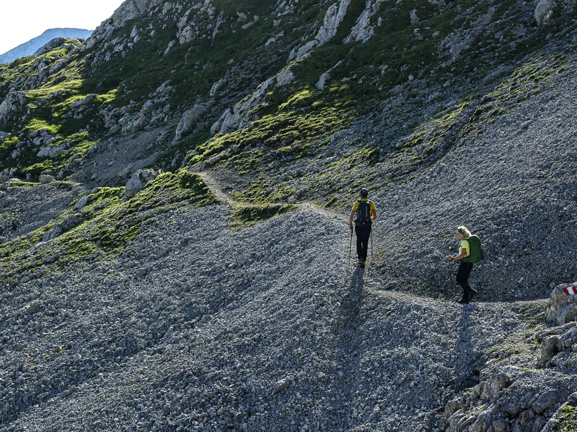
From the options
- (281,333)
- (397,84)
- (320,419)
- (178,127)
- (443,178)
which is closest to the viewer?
(320,419)

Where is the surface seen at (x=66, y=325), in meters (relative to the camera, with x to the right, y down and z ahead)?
(-11.97, 5.89, 31.28)

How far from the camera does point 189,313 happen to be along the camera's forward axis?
29490 millimetres

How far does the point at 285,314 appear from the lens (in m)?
26.0

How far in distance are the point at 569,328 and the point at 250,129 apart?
4282cm

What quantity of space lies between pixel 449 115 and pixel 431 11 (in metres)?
28.5

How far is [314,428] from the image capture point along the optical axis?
64.4 ft

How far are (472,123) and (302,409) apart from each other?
1185 inches

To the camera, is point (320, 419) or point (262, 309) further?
point (262, 309)

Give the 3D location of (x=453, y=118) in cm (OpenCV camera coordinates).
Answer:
(1188, -718, 4634)

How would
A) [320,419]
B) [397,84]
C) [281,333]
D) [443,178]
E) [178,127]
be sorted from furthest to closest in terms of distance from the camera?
[178,127] → [397,84] → [443,178] → [281,333] → [320,419]

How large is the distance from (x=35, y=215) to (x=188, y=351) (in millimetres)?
36027

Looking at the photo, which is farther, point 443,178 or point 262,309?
point 443,178

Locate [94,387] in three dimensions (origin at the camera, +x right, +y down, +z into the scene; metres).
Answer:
(-8.38, 7.40, 25.12)

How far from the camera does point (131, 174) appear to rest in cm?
6287

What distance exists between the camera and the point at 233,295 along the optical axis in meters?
30.2

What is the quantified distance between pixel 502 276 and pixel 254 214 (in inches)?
730

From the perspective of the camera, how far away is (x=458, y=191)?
35.6 m

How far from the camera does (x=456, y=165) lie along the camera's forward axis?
39.4m

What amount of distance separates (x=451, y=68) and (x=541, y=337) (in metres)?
40.6

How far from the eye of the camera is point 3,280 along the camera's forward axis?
3879 cm

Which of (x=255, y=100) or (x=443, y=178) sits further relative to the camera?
(x=255, y=100)

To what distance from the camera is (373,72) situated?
6199cm
